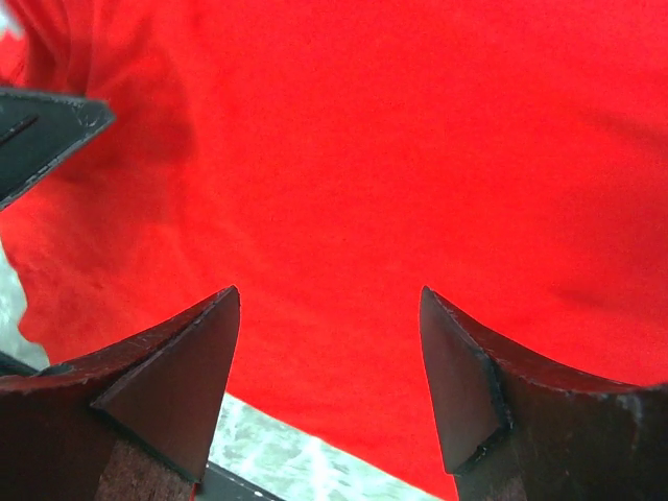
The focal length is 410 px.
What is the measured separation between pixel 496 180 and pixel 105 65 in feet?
0.89

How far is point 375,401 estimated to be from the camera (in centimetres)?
27.4

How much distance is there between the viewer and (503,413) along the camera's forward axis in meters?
0.07

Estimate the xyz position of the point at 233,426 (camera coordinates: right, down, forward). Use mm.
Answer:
(-87, 142, 326)

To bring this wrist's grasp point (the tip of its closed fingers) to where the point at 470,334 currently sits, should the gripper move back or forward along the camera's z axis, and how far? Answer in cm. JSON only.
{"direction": "back", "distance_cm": 5.0}

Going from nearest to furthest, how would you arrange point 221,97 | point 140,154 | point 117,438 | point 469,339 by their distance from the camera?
1. point 117,438
2. point 469,339
3. point 221,97
4. point 140,154

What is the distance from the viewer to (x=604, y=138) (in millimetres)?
195

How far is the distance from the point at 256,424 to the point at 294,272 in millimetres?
133

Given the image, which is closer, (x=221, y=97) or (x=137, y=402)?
(x=137, y=402)

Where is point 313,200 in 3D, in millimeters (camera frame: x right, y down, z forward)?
(-18, -29, 256)

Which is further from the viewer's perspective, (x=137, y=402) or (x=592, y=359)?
(x=592, y=359)

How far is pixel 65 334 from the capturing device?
372mm

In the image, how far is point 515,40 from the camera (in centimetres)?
19.9

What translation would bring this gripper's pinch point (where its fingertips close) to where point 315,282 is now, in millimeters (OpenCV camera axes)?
(-12, 4, 119)

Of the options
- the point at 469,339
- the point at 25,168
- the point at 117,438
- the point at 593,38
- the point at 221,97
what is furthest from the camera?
the point at 221,97

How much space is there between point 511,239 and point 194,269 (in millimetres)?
216

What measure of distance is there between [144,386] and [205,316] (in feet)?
0.11

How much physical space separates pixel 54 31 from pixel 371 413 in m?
0.35

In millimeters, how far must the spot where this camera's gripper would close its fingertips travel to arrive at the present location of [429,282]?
109

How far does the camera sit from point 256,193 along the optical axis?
0.879 ft

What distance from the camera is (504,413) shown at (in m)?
0.07

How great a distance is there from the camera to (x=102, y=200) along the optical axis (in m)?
0.32

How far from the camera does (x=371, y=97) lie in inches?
9.03

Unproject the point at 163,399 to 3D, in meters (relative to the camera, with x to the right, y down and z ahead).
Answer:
(-0.039, 0.033, 0.088)

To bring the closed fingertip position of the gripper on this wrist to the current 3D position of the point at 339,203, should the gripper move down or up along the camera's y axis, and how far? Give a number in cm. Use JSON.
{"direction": "up", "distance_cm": 4.6}

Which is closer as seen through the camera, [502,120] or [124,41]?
[502,120]
